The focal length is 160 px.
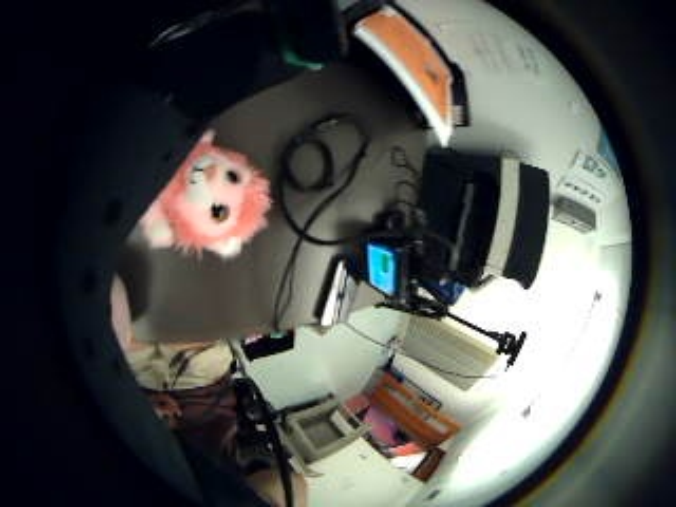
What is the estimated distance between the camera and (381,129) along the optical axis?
280 millimetres

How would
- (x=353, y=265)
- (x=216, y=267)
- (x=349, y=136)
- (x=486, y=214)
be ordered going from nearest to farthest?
(x=216, y=267)
(x=349, y=136)
(x=353, y=265)
(x=486, y=214)

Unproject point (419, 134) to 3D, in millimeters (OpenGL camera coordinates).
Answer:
(214, 309, -362)

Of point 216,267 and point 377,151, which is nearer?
point 216,267

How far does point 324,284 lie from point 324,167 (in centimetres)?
21.5

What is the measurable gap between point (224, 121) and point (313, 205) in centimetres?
17.5

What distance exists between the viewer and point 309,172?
0.225 m

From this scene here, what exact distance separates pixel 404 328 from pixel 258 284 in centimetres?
304.1

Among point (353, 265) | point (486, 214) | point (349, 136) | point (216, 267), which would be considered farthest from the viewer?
point (486, 214)

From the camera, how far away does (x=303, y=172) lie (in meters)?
0.219

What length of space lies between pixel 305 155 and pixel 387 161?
0.638 ft

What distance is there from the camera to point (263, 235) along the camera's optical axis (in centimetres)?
20.5

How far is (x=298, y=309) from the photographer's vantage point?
291mm

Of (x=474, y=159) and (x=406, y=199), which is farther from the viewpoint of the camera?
(x=474, y=159)

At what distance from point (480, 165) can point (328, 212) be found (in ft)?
2.685

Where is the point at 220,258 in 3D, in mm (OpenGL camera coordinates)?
(-160, -19, -175)

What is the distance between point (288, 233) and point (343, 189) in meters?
0.110

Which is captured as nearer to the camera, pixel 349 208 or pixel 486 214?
pixel 349 208

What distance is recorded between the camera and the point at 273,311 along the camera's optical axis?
25.0cm

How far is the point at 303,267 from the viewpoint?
269 mm

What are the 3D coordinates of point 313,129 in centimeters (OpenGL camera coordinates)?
(-4.4, 17.0, -20.2)

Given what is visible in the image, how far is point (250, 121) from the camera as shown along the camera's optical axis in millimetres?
146

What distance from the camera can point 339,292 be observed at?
320 mm
